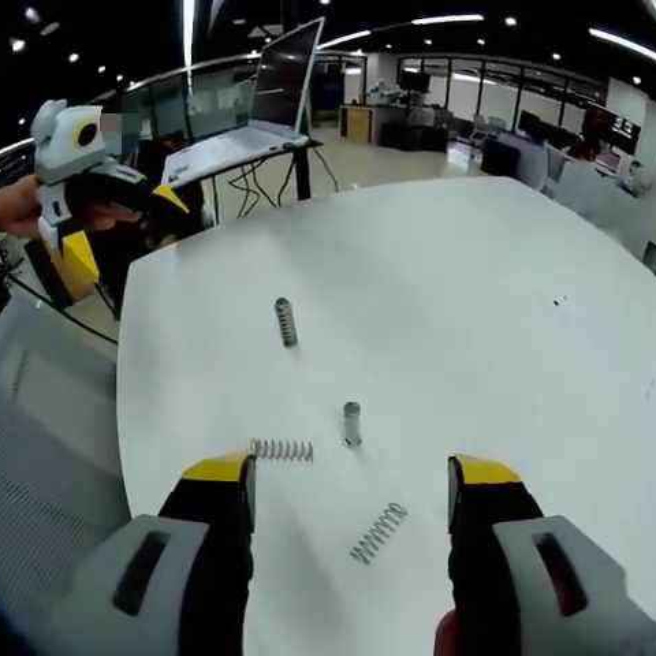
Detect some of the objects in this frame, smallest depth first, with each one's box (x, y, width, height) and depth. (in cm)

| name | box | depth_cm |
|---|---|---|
| metal spring | [350, 503, 59, 61] | 17.0 |
| metal spring | [247, 439, 67, 24] | 22.6 |
| metal spring | [275, 298, 23, 49] | 26.4 |
| gray mesh chair | [541, 144, 26, 54] | 144.4 |
| black computer monitor | [518, 111, 26, 30] | 313.2 |
| gray mesh chair | [469, 115, 19, 30] | 387.9 |
| wooden cabinet | [340, 105, 34, 39] | 405.4 |

